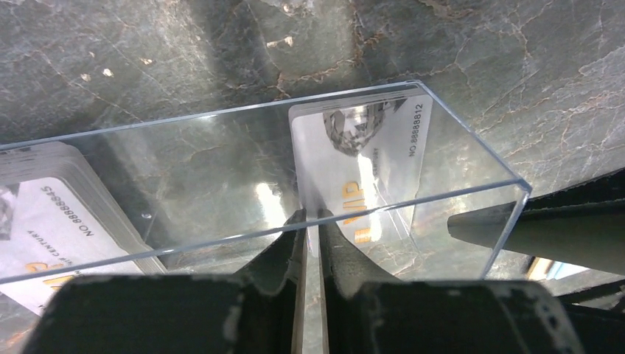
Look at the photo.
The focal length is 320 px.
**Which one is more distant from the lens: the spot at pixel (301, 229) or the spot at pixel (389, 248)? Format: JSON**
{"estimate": "spot at pixel (389, 248)"}

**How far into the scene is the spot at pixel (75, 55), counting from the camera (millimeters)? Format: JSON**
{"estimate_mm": 100}

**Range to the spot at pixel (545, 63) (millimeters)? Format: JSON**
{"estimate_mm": 131}

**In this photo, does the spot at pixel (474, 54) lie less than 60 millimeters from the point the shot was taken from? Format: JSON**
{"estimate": false}

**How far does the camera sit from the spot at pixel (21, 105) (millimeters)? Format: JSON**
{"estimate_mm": 107}

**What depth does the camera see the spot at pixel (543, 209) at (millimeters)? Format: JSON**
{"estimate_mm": 98}

